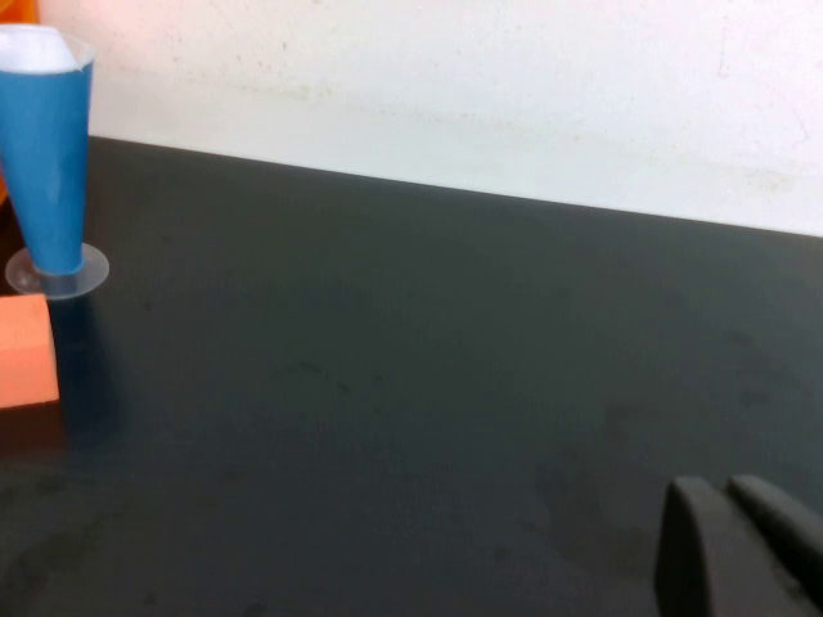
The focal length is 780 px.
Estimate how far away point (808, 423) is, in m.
0.471
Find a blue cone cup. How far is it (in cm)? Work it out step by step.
Pixel: (46, 63)
Edge pixels: (42, 27), (58, 296)
Size in the image = √((58 − 42)² + (296 − 27)²) = 269 px
Real size ≈ 14.1 cm
Distance = focal length × real size ÷ size in the image = 780 × 14.1 ÷ 269 = 40.9 cm
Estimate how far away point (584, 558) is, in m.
0.367
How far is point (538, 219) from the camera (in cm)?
59.0
